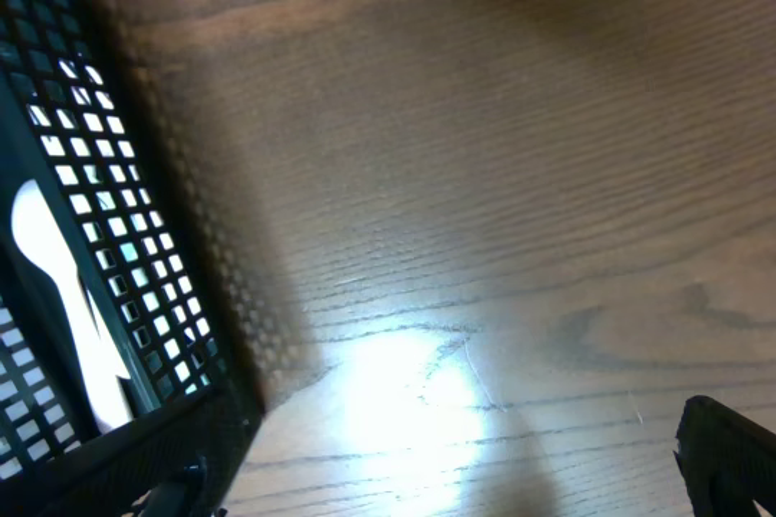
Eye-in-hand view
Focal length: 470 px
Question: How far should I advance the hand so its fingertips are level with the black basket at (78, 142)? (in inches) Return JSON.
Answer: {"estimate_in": 5.0}

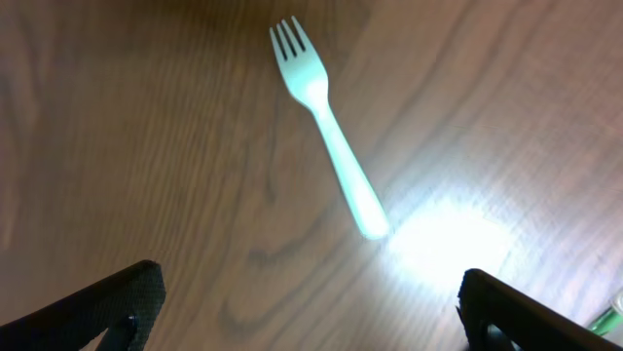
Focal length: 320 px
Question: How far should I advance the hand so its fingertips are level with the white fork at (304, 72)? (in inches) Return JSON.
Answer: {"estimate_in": 4.9}

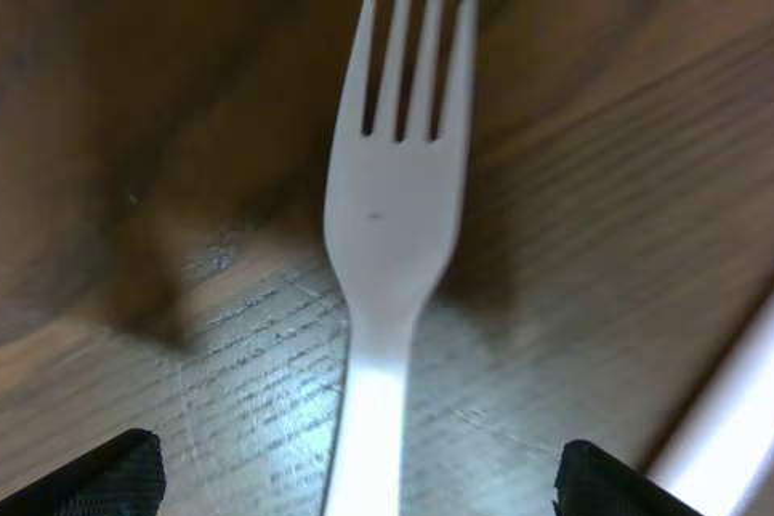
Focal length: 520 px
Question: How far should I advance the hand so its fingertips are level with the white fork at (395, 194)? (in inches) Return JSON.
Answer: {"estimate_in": 1.2}

